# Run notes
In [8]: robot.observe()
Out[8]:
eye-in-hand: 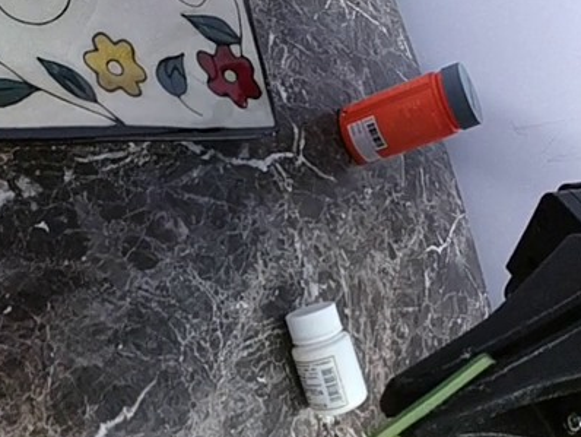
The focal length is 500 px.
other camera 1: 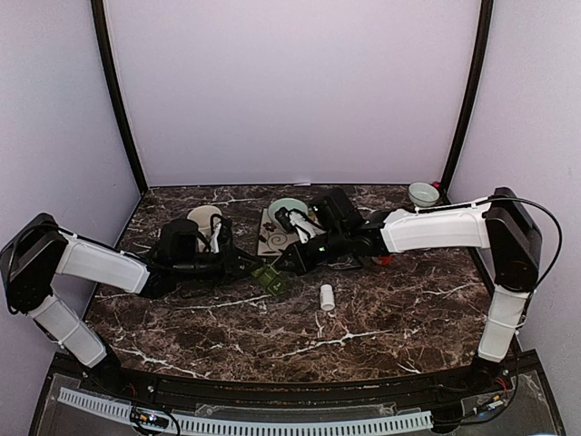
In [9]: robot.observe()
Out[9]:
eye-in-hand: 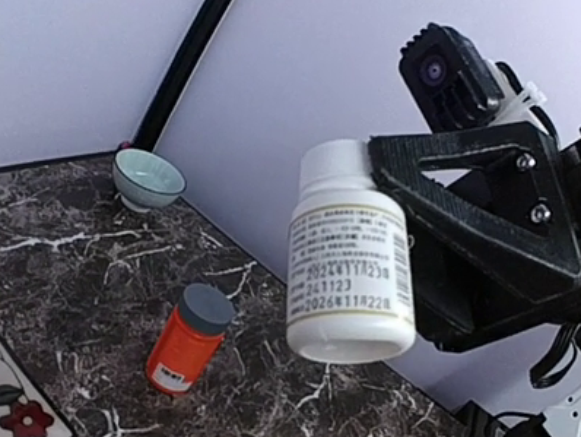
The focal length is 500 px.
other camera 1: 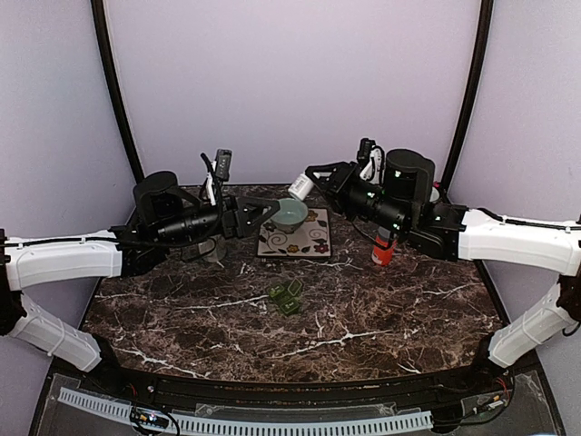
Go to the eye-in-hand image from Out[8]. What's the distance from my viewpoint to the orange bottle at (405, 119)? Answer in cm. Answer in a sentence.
The estimated depth of the orange bottle at (405, 119) from the camera is 36.9 cm.
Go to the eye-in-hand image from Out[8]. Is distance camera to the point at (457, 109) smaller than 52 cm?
yes
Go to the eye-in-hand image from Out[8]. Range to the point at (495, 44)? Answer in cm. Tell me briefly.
The depth at the point at (495, 44) is 67.7 cm.
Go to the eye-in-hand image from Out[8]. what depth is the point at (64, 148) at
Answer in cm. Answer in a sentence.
The camera is separated from the point at (64, 148) by 19.1 cm.
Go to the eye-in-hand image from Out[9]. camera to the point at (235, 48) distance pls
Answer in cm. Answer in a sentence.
The point at (235, 48) has a depth from the camera of 81.2 cm.
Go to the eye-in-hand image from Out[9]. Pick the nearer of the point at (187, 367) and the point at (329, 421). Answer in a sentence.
For the point at (187, 367) versus the point at (329, 421), closer to the camera is the point at (187, 367).
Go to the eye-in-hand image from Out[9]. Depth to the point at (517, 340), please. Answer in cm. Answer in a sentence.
From the lens, the point at (517, 340) is about 70.1 cm away.
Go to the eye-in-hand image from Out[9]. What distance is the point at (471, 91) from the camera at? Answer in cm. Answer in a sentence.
The distance from the camera to the point at (471, 91) is 20.6 cm.
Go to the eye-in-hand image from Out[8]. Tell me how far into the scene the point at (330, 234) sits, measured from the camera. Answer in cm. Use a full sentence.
The camera's distance to the point at (330, 234) comes out to 34.7 cm.
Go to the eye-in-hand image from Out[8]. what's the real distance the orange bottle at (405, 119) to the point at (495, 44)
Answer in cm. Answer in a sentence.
The point at (495, 44) lies at a distance from the orange bottle at (405, 119) of about 42.1 cm.
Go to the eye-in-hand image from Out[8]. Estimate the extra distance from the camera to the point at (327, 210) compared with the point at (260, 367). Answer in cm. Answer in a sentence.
The distance from the camera to the point at (327, 210) exceeds that to the point at (260, 367) by 10.0 cm.
